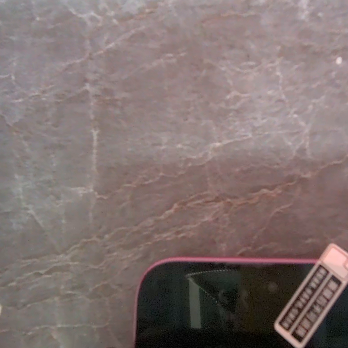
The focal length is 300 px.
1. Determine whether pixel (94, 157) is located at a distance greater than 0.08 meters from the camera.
Yes
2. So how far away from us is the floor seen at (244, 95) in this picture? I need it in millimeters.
111 millimeters, roughly.
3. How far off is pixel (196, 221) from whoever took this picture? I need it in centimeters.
The depth is 10.8 centimeters.
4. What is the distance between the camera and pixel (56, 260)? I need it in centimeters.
The camera is 12.0 centimeters from pixel (56, 260).
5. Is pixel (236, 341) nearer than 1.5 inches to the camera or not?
No
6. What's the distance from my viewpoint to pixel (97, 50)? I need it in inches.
The camera is 5.2 inches from pixel (97, 50).
